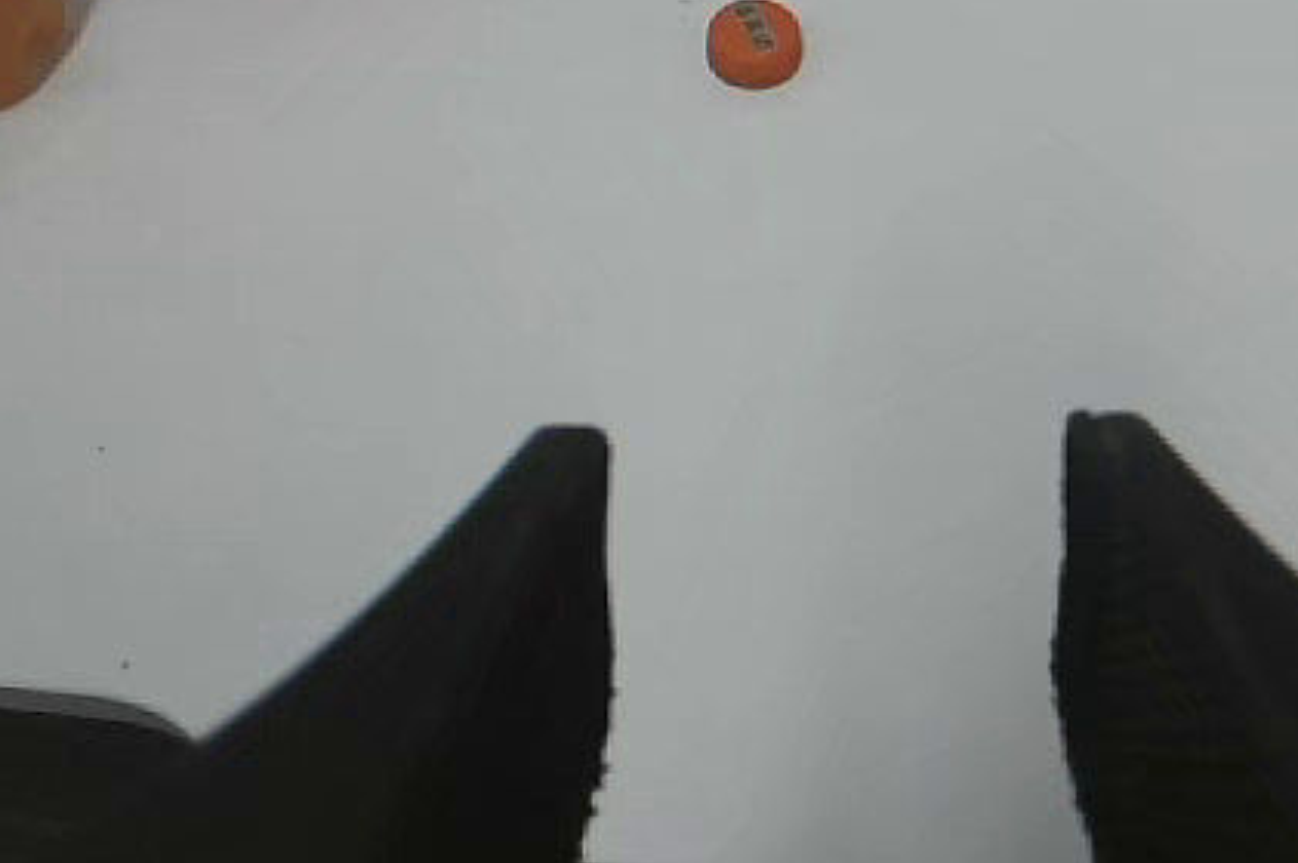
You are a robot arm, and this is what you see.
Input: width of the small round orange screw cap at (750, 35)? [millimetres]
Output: 28 millimetres
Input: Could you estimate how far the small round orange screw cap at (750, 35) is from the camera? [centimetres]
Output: 46.1 centimetres
